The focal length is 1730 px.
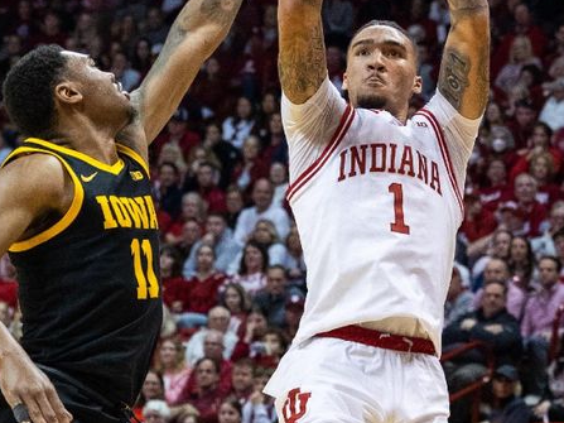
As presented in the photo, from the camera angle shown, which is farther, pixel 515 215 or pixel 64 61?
pixel 515 215

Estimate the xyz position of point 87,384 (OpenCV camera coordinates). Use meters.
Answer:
(-0.59, 0.53, 5.28)

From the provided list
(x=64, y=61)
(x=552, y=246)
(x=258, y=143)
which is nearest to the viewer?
(x=64, y=61)

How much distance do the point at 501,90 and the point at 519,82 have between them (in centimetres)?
41

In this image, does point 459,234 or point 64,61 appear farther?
point 459,234

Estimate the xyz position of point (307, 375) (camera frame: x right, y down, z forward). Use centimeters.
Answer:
(8, 54, 576)

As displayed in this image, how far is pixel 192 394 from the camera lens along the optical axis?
13.9m

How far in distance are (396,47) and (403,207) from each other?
66 cm

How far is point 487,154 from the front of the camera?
16.3m

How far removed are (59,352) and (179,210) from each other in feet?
39.0

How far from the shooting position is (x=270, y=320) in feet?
47.8

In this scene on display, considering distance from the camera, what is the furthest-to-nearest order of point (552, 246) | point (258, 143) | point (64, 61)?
point (258, 143) > point (552, 246) > point (64, 61)

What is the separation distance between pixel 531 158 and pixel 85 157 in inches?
404

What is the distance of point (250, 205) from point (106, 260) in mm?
11568

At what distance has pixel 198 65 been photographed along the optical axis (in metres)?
6.19

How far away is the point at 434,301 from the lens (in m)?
5.92

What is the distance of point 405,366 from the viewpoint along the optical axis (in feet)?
19.1

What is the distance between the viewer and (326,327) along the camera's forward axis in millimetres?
5822

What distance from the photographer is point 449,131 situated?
20.8ft

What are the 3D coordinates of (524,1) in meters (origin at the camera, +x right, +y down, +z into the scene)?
(2.57, -2.22, 18.38)

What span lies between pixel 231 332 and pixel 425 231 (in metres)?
8.64

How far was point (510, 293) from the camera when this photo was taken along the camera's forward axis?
44.8 feet

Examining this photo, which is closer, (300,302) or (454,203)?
(454,203)
